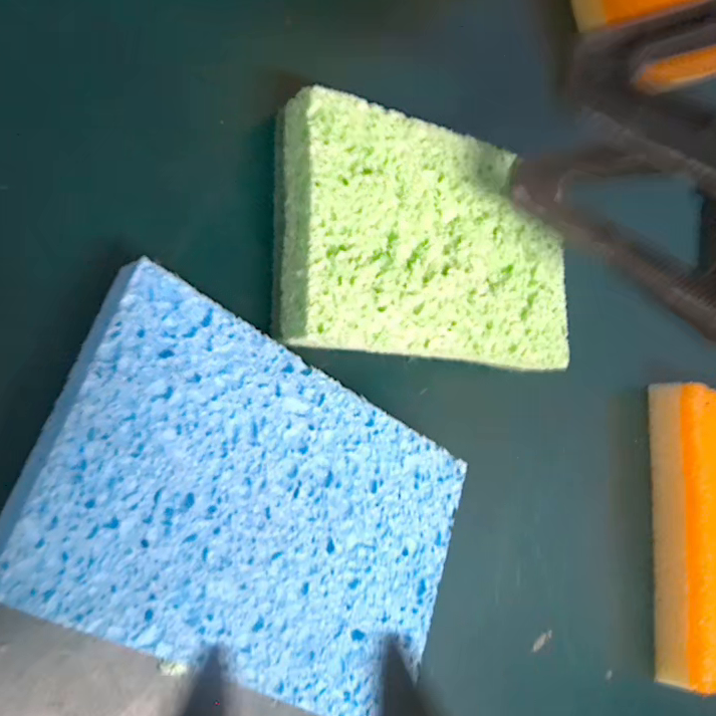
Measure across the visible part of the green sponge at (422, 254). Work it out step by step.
Actual size ≈ 6.9 cm
Opposite edges: (412, 354), (436, 127)
Size in the image = √((436 - 412)² + (354 - 127)²) = 228 px
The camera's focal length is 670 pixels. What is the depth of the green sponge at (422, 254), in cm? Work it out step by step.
Depth = focal length · actual size / size in the image = 670 · 6.9 / 228 = 20.3 cm
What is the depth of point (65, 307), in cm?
16.5
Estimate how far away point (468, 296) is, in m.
0.218
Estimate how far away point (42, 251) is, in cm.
16.4
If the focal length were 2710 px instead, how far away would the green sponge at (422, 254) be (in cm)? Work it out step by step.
Depth = focal length · actual size / size in the image = 2710 · 6.9 / 228 = 82.0 cm
